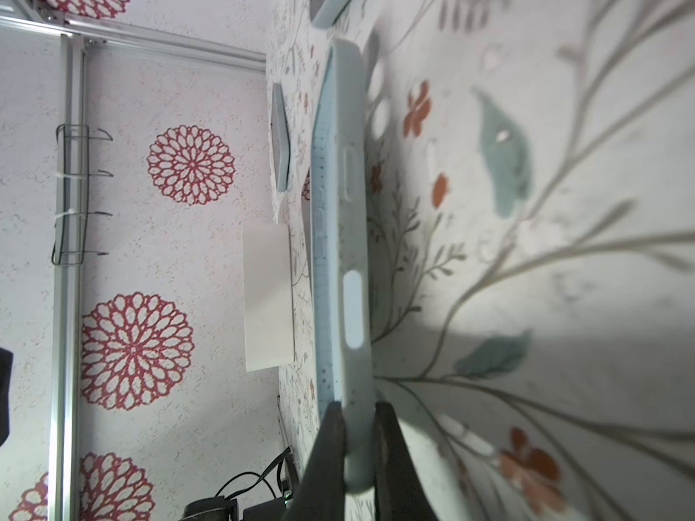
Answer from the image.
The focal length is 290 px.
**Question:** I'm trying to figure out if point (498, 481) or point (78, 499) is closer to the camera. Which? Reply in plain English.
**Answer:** point (498, 481)

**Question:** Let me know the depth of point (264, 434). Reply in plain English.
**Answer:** Estimated at 67.1 centimetres.

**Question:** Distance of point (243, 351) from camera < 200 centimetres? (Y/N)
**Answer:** Y

